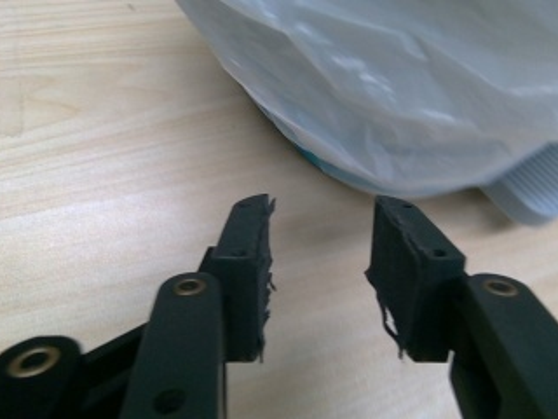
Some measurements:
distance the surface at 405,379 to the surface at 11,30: 0.24 m.
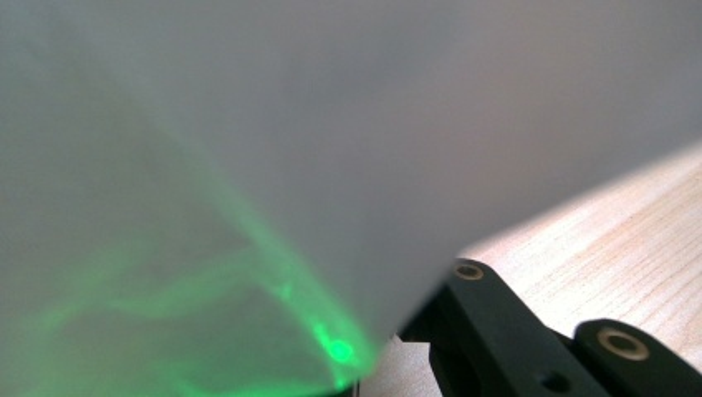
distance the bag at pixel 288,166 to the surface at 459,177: 0.08 m.
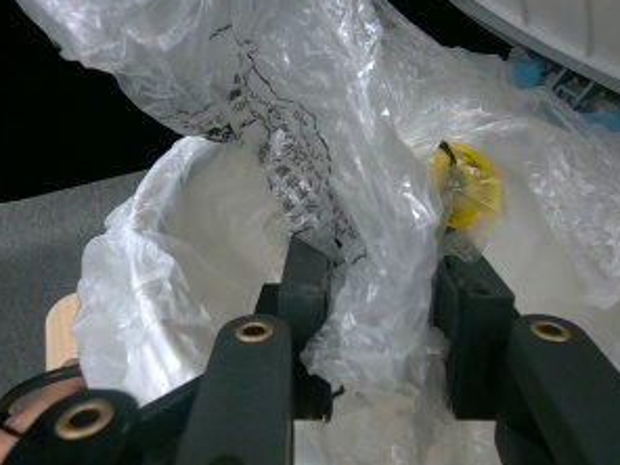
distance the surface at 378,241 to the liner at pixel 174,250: 0.11 m.
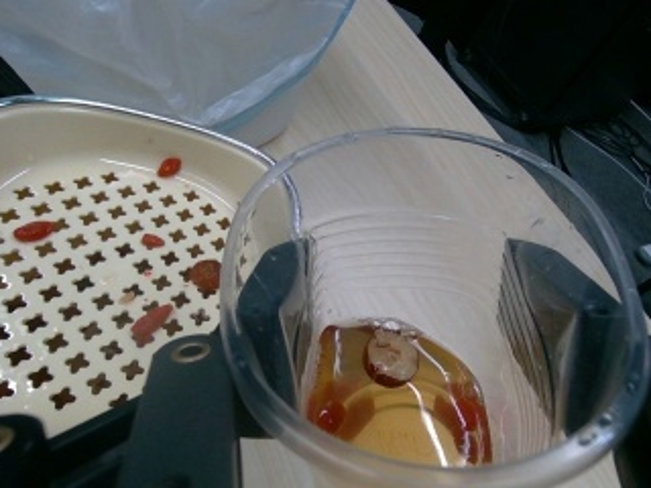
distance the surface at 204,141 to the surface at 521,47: 1.69 m.
